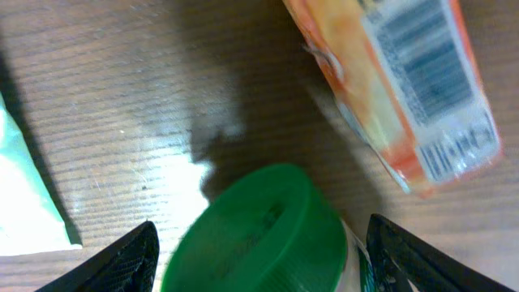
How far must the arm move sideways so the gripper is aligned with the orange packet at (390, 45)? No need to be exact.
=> right: 1 inch
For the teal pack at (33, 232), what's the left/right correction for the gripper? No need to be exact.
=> left: 5 inches
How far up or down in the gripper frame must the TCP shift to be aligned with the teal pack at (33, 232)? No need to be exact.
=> down: 1 inch
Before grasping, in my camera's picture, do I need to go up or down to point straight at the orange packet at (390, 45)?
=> up
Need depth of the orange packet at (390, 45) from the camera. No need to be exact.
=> about 2 inches
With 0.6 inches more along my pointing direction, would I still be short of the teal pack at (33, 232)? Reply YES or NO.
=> YES
